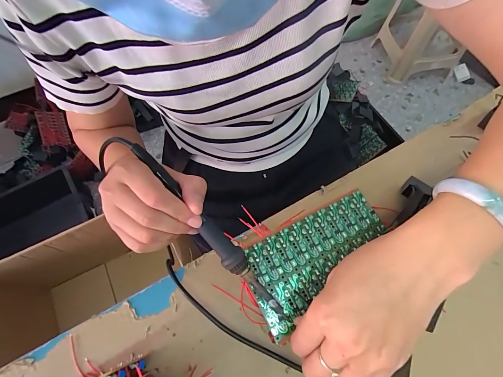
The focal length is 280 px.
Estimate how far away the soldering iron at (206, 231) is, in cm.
25.0
